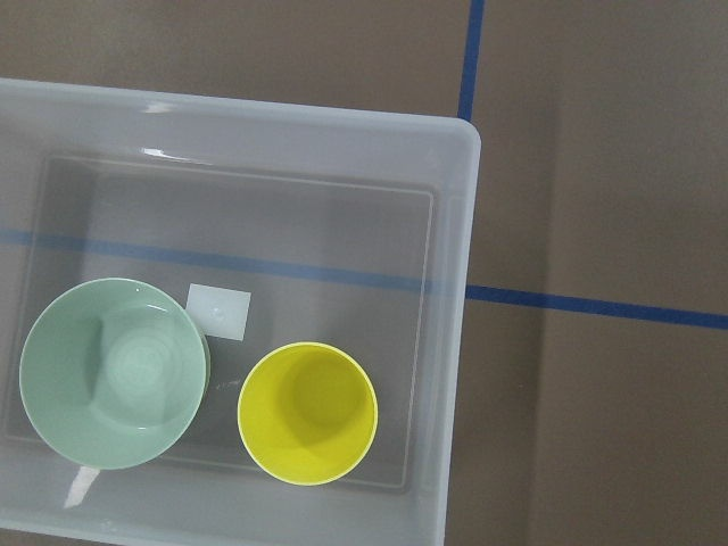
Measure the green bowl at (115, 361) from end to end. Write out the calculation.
Real size ≈ 12.0 cm
Opposite edges: (47, 308), (177, 438)
Apparent size = √((177 − 47)² + (438 − 308)²) = 184 px
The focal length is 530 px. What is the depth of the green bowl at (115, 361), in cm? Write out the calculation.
Distance from the camera = focal length × real size ÷ apparent size = 530 × 12.0 ÷ 184 = 34.6 cm
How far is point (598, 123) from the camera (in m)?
0.376
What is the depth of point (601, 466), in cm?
35.6
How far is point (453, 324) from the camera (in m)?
0.274
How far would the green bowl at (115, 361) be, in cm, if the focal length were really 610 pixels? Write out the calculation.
Distance from the camera = focal length × real size ÷ apparent size = 610 × 12.0 ÷ 184 = 39.8 cm
